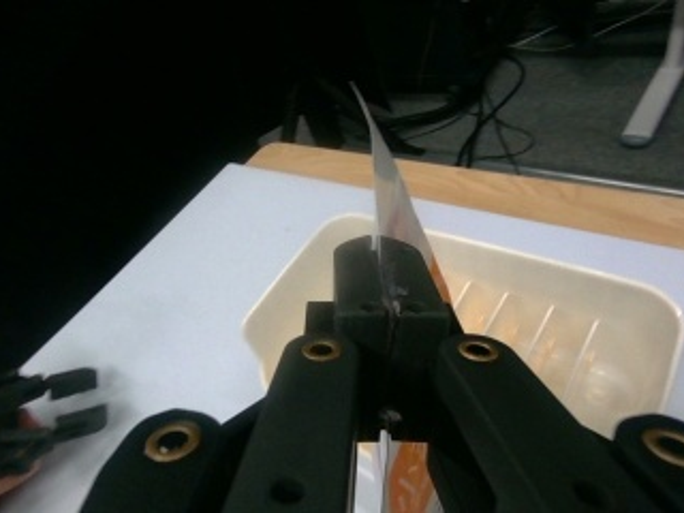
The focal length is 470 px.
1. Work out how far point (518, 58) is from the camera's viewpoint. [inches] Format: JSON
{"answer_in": 70.1}
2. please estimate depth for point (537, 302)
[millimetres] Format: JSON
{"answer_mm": 303}
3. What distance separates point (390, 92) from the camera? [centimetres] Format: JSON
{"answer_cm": 180.1}
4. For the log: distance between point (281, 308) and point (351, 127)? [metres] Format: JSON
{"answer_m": 1.450}
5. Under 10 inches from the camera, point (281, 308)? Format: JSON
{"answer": false}
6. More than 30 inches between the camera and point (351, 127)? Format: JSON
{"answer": true}
